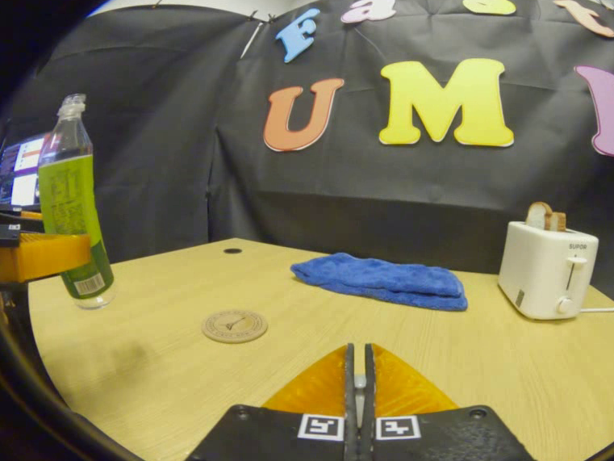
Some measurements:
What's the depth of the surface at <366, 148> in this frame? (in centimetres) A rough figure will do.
about 68 centimeters
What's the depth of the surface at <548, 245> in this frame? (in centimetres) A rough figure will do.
about 26 centimeters
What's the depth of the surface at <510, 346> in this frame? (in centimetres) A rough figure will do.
about 23 centimeters
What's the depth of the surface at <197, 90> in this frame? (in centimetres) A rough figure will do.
about 91 centimeters
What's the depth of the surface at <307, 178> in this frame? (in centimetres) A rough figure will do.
about 80 centimeters
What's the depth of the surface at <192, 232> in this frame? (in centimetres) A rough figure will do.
about 101 centimeters
